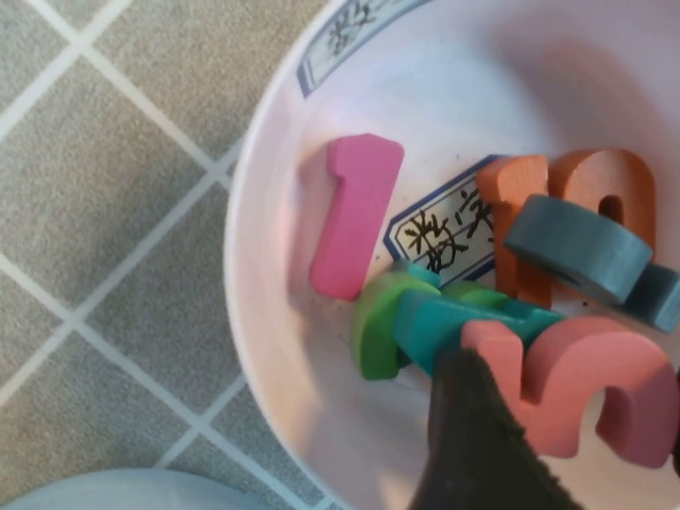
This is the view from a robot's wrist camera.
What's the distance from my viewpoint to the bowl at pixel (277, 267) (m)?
0.144 metres

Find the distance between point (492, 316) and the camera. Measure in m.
0.124 metres

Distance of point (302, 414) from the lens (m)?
0.122 metres

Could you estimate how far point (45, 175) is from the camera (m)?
0.144 metres

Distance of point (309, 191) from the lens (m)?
0.151 metres

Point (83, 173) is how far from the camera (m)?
0.145 metres

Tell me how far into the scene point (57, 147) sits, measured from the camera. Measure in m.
0.144 metres

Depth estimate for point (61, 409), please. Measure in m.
0.152 metres

